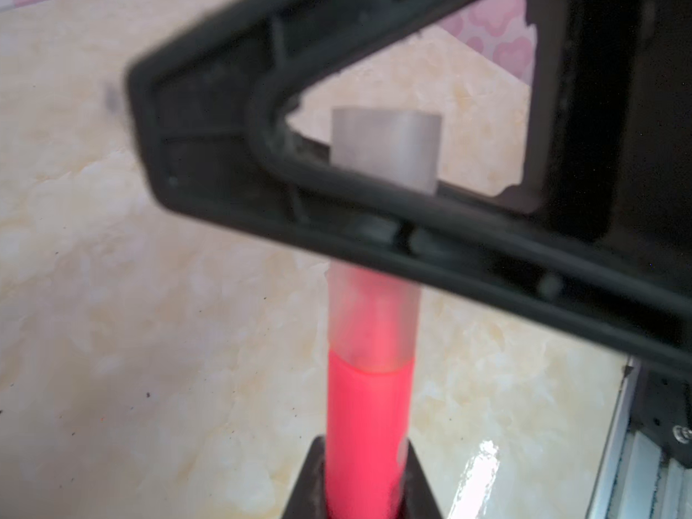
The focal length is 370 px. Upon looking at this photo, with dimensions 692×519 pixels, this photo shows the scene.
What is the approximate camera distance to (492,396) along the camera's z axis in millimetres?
297

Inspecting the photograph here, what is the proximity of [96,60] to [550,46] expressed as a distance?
1.569ft

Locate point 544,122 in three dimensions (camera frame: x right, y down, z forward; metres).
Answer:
(0.035, -0.022, 0.063)

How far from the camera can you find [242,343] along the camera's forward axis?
0.282 meters

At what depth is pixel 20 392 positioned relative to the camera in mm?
242

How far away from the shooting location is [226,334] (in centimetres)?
28.3

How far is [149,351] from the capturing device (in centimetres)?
26.8

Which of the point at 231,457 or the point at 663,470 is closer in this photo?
the point at 231,457

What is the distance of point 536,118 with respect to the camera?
6.6cm

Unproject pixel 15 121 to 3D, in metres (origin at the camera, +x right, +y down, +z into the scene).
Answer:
(-0.297, -0.117, 0.340)

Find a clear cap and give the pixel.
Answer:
[373,316]

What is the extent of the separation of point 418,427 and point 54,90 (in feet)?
1.448

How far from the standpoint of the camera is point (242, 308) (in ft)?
0.965

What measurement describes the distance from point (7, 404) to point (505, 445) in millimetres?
334

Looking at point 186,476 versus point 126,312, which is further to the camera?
point 126,312

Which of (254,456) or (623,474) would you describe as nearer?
(254,456)

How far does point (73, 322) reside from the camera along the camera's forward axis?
0.268 metres

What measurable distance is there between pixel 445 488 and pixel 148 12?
1.845 feet
